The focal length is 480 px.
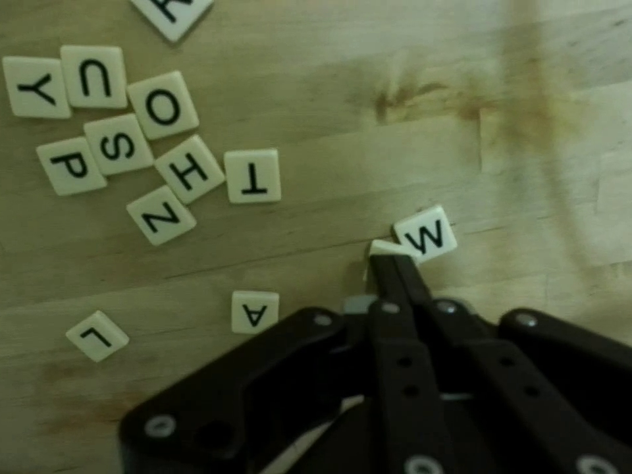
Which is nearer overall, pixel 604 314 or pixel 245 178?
pixel 245 178

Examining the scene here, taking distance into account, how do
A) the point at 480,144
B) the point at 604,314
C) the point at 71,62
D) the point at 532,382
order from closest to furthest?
the point at 532,382, the point at 71,62, the point at 480,144, the point at 604,314

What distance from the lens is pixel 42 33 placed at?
14.9 centimetres

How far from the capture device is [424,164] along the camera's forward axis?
173 mm

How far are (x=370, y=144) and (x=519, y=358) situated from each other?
9.2cm

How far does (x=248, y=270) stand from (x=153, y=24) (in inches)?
3.63

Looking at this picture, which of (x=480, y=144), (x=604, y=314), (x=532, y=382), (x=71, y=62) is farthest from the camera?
(x=604, y=314)

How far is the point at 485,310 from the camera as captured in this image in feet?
0.660

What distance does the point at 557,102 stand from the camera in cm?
16.5

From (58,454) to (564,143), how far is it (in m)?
0.260

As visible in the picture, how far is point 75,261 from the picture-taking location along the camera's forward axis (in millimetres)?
185

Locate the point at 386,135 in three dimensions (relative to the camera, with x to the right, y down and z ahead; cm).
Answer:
(2.4, -3.5, 16.8)

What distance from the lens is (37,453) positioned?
9.10 inches

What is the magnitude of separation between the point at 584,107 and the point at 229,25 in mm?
120

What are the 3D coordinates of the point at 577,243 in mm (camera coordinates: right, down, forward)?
(100, 3, 189)

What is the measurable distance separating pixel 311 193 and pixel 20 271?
0.119 m

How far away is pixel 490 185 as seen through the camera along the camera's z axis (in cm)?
17.7

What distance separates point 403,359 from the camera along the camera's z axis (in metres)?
0.098

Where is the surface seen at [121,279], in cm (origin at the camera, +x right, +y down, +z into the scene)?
(-7.7, 1.7, 18.9)

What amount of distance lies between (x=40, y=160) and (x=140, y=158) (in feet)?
0.114

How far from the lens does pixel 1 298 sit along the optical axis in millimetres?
192

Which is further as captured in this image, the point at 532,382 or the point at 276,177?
the point at 276,177

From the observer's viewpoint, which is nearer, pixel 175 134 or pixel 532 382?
pixel 532 382
